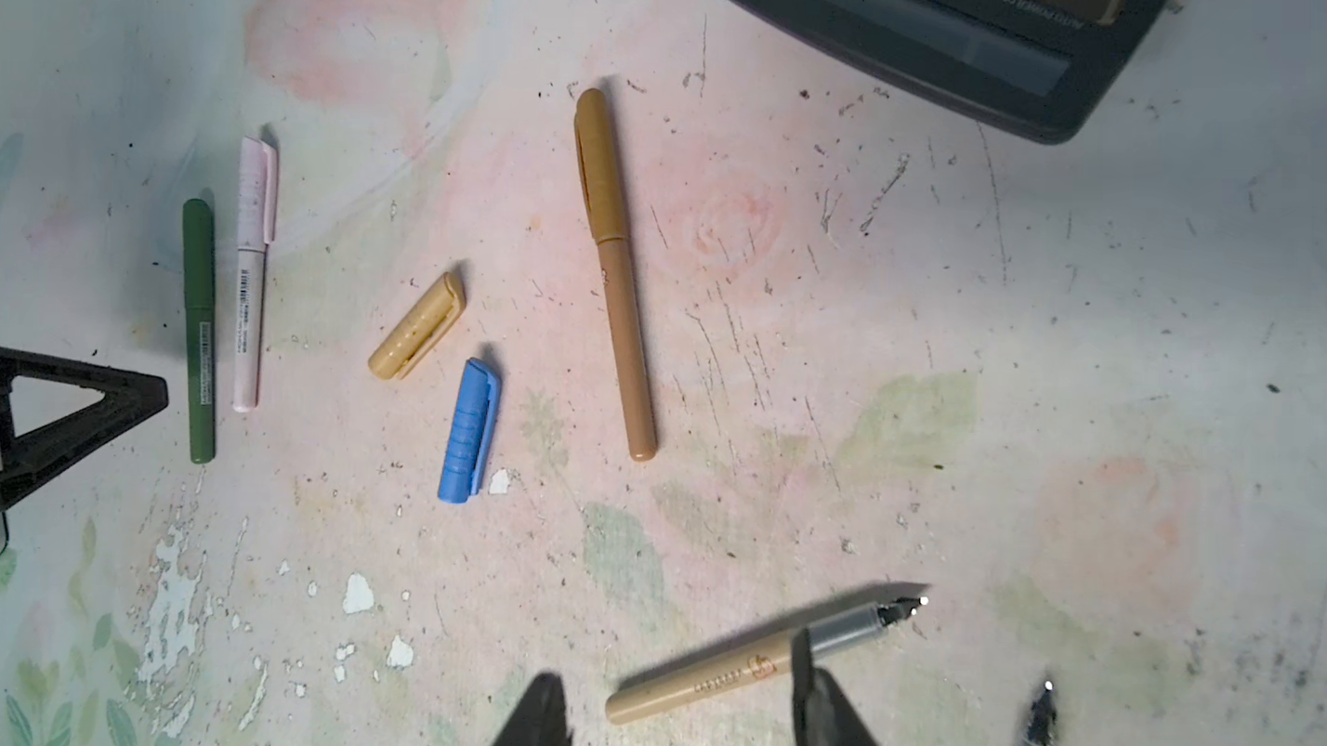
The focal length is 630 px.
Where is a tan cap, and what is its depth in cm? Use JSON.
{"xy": [417, 326], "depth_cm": 28.3}
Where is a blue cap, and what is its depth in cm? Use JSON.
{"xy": [468, 428], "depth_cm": 26.9}
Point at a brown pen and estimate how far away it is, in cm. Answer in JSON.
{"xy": [617, 275], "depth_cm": 24.3}
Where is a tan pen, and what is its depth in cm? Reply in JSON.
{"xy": [691, 688], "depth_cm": 22.6}
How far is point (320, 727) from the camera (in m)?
0.31
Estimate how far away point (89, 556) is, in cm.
40.1
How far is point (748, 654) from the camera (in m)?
0.22
